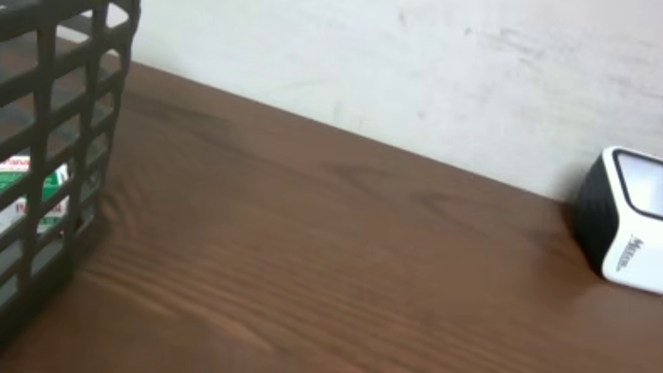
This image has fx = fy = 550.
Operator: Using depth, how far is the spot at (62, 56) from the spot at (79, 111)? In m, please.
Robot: approx 0.035m
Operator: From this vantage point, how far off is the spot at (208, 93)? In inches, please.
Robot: It's 23.7in away.
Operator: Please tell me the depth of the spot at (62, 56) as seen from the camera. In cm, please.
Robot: The depth is 20.4cm.
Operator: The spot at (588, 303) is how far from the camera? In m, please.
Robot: Maybe 0.458m.
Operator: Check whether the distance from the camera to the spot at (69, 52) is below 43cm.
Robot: yep
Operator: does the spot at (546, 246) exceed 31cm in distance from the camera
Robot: yep
